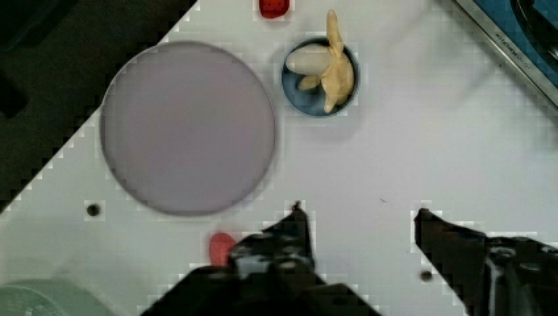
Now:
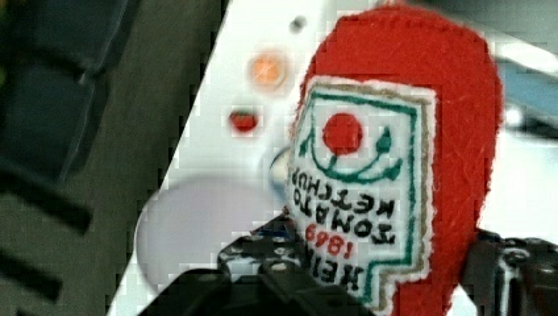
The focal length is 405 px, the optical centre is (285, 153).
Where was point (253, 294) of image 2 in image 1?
on the gripper
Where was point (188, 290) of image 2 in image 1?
on the gripper
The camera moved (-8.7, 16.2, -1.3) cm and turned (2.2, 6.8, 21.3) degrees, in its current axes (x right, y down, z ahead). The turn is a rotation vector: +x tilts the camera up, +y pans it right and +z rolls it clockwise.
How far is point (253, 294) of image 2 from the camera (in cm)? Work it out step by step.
Same point in image 1: it moves with the camera, so can't triangulate
Estimated depth ≈ 10.4 cm
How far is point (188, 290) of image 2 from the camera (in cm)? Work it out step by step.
Same point in image 1: it moves with the camera, so can't triangulate
Estimated depth ≈ 9.6 cm
